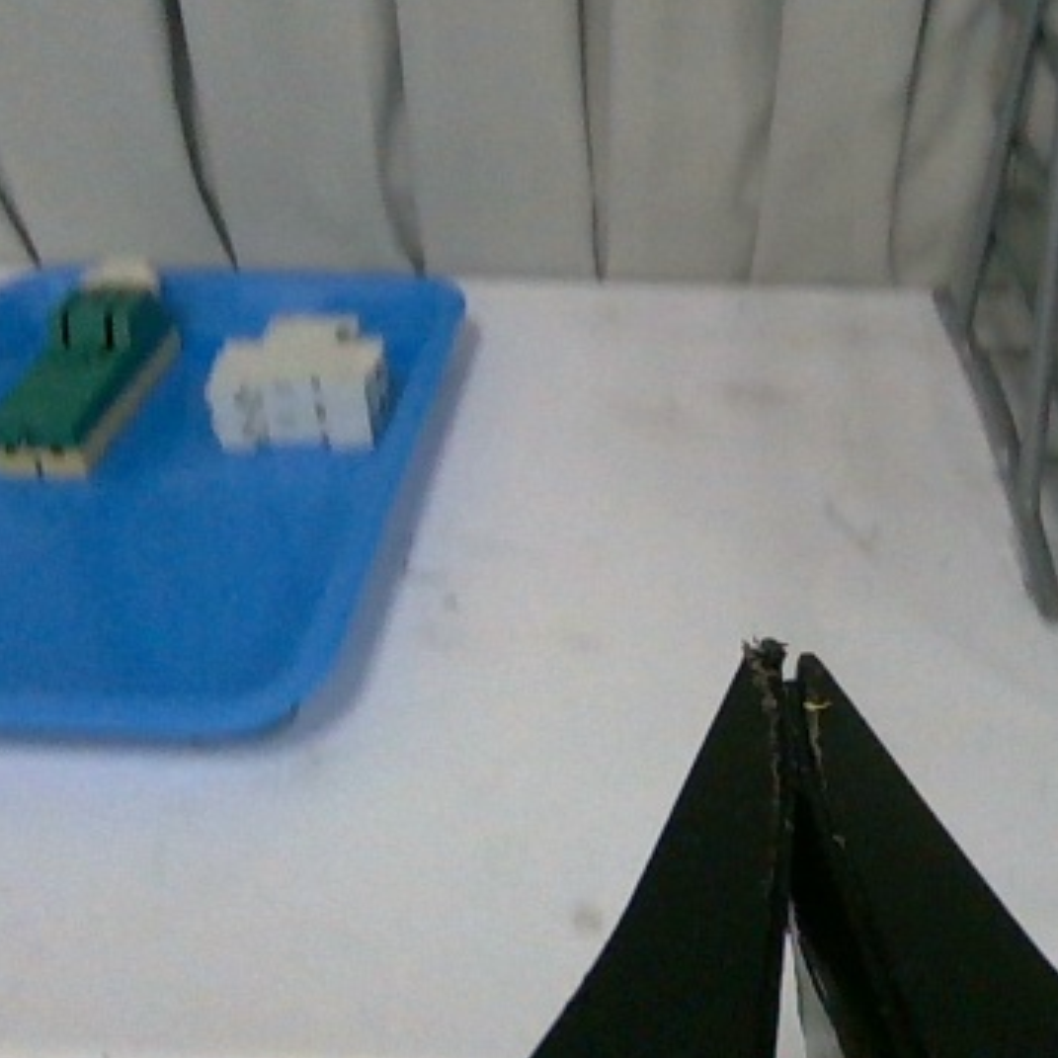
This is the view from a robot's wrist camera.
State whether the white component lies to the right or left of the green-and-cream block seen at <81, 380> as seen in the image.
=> right
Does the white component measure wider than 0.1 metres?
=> no
